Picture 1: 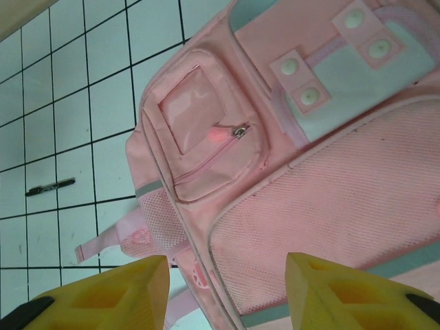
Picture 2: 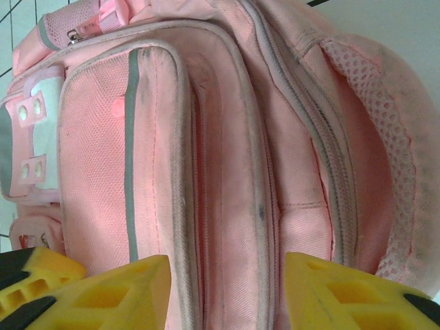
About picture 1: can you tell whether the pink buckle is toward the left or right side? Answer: Right.
